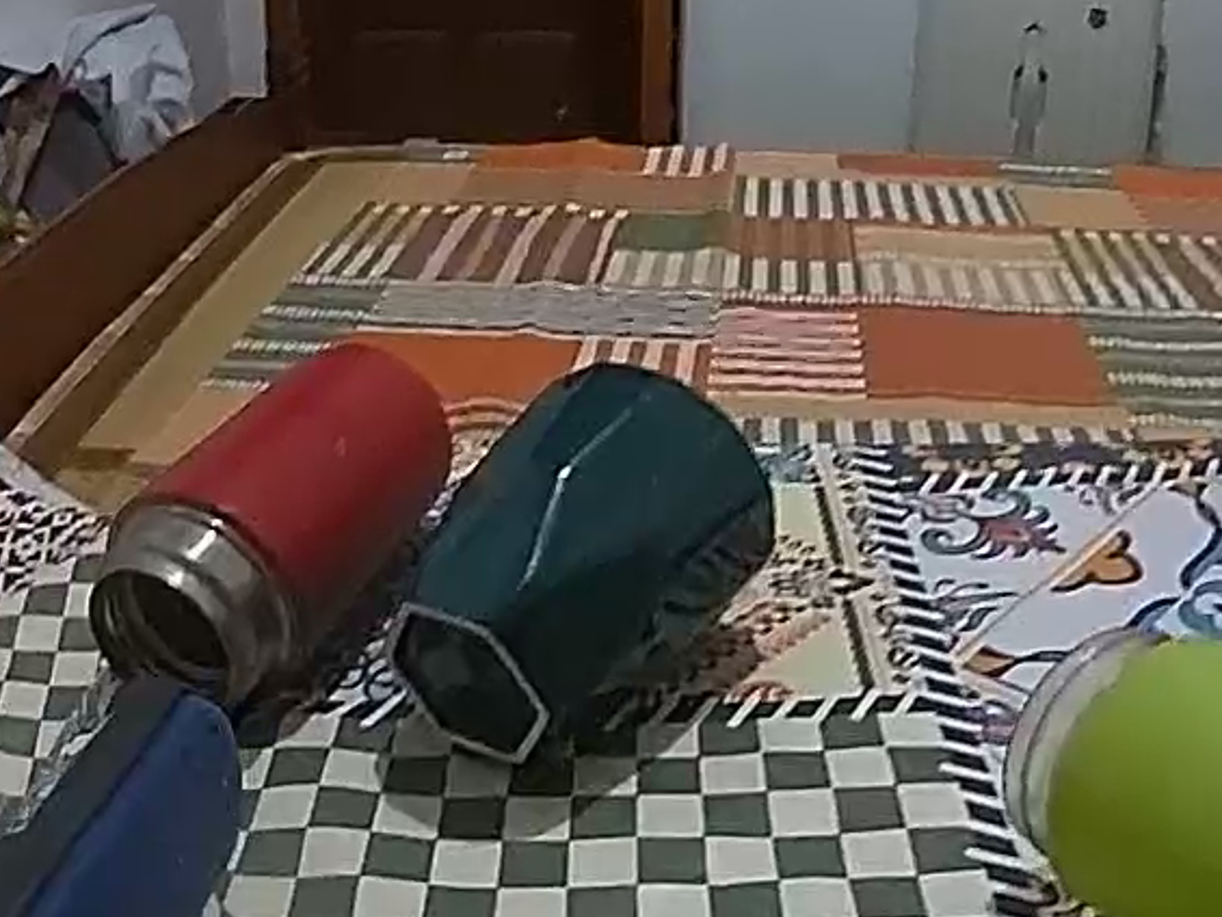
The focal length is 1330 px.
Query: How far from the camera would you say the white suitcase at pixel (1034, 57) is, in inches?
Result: 73.0 in or so.
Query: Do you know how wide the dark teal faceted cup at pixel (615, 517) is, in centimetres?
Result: Maybe 6.0 cm.
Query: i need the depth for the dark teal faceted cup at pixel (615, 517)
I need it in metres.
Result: I'd estimate 0.287 m.
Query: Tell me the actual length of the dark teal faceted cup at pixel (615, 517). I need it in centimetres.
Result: I'd say 9.9 cm.
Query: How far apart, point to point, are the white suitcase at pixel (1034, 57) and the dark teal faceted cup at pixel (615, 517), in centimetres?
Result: Approximately 166.5 cm.
